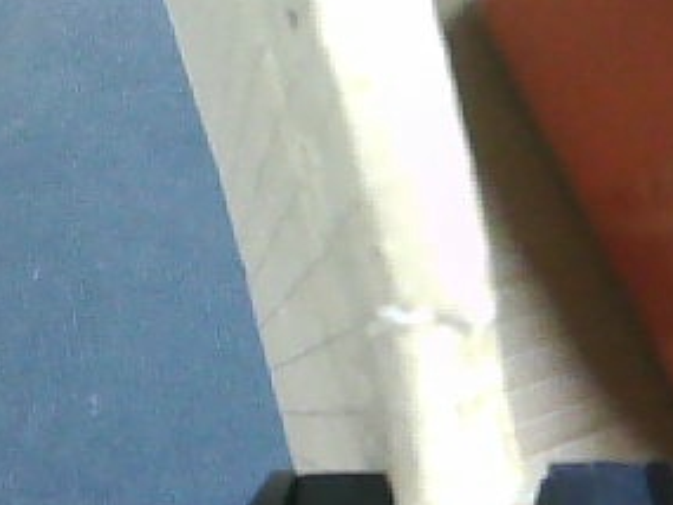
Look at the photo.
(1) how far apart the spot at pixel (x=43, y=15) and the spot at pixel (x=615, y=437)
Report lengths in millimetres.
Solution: 501 millimetres
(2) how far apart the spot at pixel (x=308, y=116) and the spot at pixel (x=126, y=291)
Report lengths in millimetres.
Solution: 524 millimetres
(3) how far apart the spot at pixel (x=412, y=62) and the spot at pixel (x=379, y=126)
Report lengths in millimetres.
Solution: 6 millimetres
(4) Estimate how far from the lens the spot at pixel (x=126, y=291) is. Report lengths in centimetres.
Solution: 61.7 centimetres
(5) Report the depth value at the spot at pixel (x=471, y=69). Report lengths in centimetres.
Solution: 29.8 centimetres
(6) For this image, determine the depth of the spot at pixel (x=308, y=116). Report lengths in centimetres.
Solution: 10.5 centimetres
